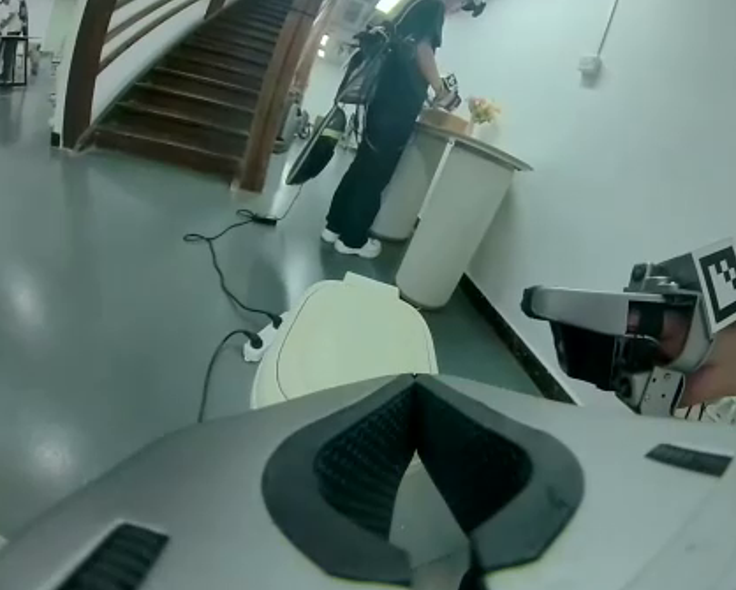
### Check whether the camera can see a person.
Yes

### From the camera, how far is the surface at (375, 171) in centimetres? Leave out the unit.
117

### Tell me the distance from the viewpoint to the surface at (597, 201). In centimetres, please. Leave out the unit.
74

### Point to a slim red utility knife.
Slim red utility knife not found

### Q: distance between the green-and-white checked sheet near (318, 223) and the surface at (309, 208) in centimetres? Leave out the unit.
Not in view

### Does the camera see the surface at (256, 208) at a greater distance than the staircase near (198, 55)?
No

